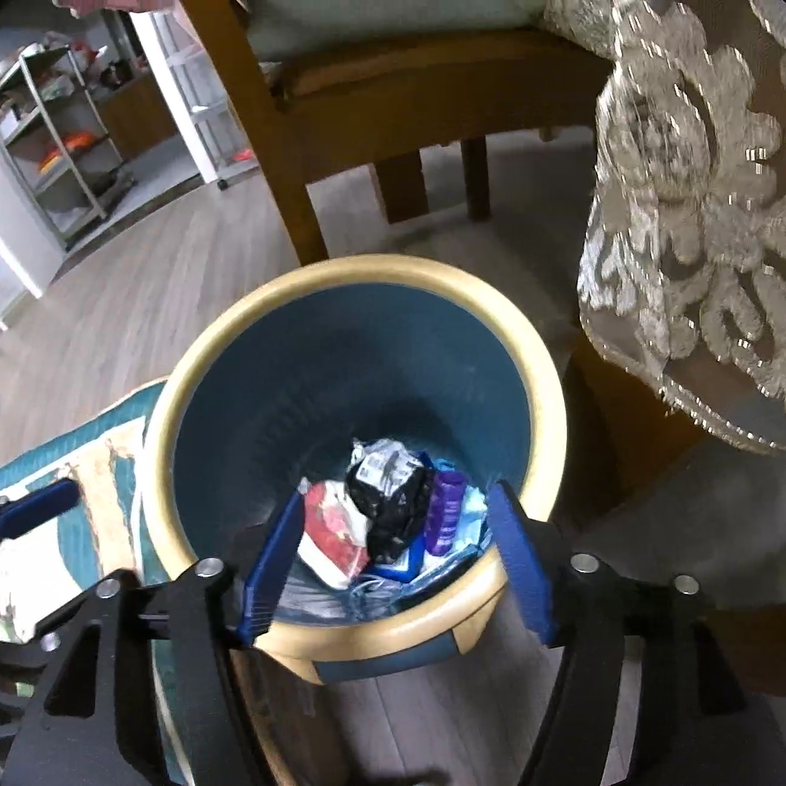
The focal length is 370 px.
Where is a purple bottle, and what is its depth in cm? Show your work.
Pixel: (450, 484)
Edge pixels: (433, 555), (453, 471)
Size in pixels = √((453 − 433)² + (555 − 471)²) = 86 px
Physical size ≈ 9.0 cm
Depth = focal length × physical size / size in pixels = 370 × 9.0 / 86 = 38.7 cm
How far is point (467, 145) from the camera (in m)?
0.57
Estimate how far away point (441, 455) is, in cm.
42.4
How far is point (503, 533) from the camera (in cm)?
9.9
